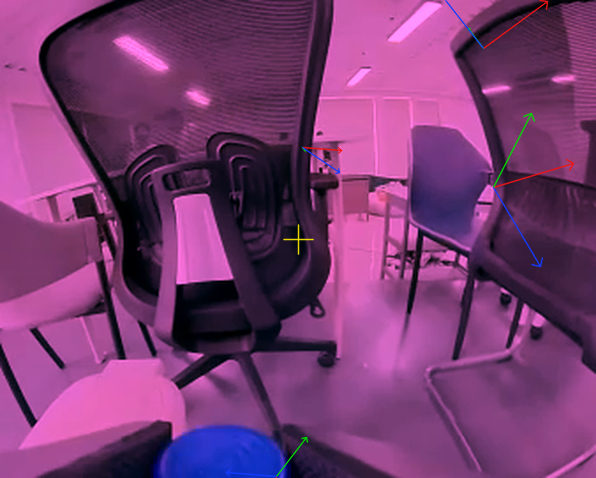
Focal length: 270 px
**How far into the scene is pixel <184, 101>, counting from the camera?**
Roughly 41.4 centimetres from the viewpoint.

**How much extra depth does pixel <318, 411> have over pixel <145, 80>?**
Close to 33.5 centimetres.

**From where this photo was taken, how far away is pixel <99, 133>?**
It's 39.8 centimetres away.

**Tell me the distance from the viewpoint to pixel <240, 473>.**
Around 6.6 centimetres.

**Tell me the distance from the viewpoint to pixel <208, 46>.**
Estimated at 37.4 centimetres.

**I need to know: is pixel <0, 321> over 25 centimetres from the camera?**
Yes

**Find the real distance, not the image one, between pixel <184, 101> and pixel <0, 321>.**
About 78.7 centimetres.

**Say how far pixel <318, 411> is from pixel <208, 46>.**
Close to 91.1 centimetres.

